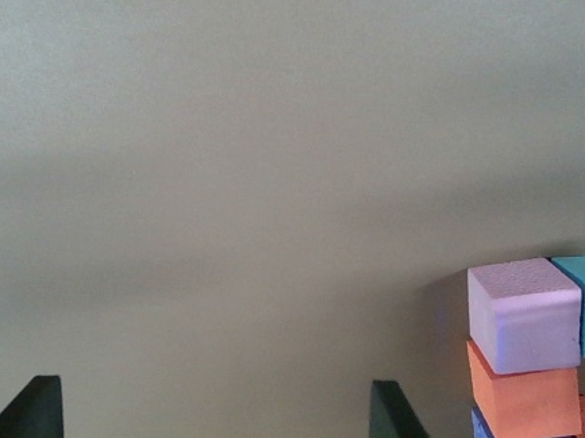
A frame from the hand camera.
> Approach-axis distance from fingertips to the purple block at (x=523, y=303), please. No need to be exact. Spell it out.
Eight inches
> What lateral offset separates the purple block at (x=523, y=303) from the gripper's fingertips? No need to be exact. Spell it out.
Right: eight inches
